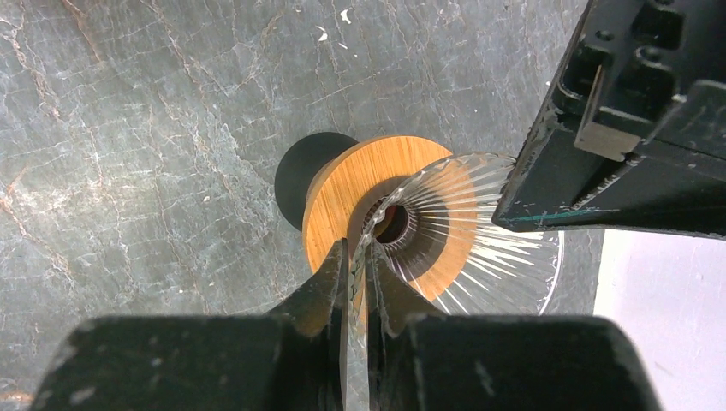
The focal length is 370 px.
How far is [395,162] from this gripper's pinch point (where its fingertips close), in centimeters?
5.6

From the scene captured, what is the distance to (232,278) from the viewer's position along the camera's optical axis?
1.035ft

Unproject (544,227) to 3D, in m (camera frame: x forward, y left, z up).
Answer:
(0.147, -0.073, -0.008)

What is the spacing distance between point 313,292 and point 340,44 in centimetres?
26.1

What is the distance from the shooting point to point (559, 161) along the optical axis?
0.377ft

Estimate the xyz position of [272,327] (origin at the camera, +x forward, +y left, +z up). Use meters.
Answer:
(0.033, 0.008, -0.011)

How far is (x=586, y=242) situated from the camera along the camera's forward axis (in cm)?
48.0

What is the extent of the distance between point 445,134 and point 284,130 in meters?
0.156

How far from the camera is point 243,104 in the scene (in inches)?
11.25

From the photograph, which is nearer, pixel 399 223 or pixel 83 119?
pixel 399 223

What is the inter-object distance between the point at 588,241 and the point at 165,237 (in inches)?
19.33

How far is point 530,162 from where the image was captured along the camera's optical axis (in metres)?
0.121

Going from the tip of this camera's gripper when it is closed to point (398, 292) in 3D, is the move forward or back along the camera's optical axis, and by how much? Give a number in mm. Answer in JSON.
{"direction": "back", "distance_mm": 59}

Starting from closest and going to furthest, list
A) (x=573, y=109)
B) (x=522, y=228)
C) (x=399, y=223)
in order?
(x=573, y=109)
(x=522, y=228)
(x=399, y=223)

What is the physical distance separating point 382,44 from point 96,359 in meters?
0.324

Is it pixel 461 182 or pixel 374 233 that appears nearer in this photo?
pixel 461 182

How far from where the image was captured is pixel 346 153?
0.179 metres

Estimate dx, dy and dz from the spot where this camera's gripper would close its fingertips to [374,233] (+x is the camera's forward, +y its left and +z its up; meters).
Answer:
(0.057, -0.009, 0.002)

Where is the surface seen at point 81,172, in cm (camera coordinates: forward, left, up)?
(25.6, 19.5, 2.4)

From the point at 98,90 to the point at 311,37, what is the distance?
0.156 metres

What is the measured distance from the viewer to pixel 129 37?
9.77 inches

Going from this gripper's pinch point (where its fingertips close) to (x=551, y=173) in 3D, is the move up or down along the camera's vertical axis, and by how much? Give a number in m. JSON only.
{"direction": "up", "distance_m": 0.028}

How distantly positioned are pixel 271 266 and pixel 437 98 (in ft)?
0.708

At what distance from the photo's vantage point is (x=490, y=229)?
181 millimetres

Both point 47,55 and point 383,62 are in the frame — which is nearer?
point 47,55

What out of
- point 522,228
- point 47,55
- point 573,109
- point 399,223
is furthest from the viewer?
point 47,55

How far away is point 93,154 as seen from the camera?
25.7 centimetres
